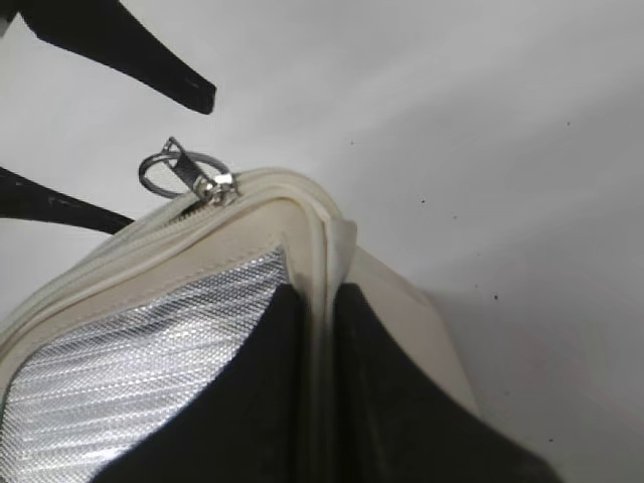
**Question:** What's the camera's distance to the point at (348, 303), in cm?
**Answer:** approx. 10.6 centimeters

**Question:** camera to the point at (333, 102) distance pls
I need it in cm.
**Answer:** approx. 28.3 centimeters

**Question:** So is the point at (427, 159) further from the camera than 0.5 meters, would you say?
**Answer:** no

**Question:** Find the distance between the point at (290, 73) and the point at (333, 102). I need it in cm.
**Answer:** approx. 4.1 centimeters

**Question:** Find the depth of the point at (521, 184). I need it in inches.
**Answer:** approx. 8.7 inches

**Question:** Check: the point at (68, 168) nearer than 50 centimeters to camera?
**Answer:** yes

